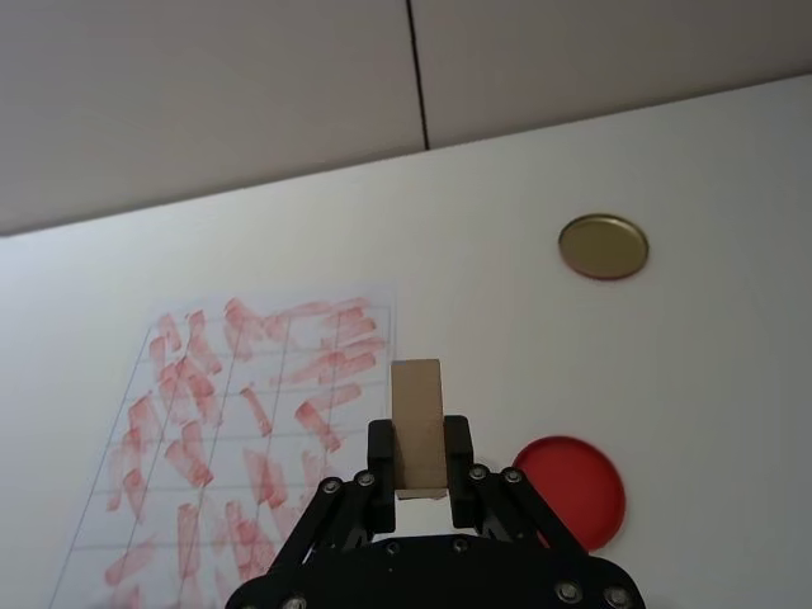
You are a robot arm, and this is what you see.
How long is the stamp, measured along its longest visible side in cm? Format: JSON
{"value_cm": 4.2}
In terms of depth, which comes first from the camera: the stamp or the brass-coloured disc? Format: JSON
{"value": "stamp"}
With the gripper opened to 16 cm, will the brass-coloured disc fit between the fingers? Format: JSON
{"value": true}
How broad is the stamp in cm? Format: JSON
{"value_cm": 1.5}
